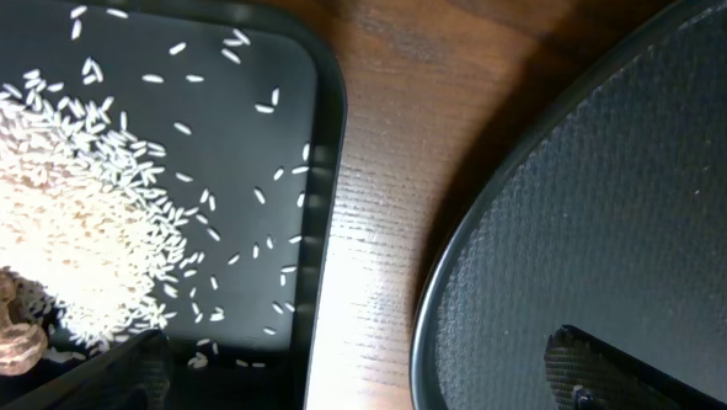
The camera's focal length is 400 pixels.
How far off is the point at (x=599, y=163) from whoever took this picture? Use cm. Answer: 16.7
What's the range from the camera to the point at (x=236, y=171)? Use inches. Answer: 6.2
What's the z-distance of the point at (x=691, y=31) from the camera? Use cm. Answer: 14.5
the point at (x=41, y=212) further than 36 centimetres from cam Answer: Nope.
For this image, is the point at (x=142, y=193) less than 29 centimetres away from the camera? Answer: Yep.
